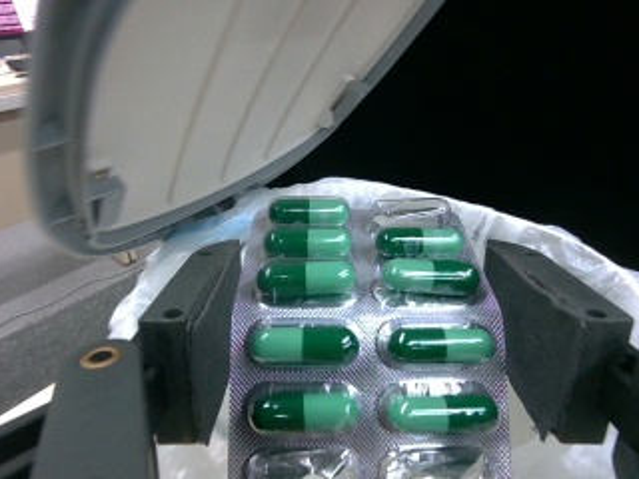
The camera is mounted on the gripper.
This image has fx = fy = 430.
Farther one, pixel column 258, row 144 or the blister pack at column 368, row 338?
pixel column 258, row 144
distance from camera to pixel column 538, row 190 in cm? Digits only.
49.4
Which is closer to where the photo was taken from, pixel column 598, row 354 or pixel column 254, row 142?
pixel column 598, row 354
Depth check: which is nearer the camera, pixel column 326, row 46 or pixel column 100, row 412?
pixel column 100, row 412
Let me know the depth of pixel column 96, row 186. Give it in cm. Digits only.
13.9
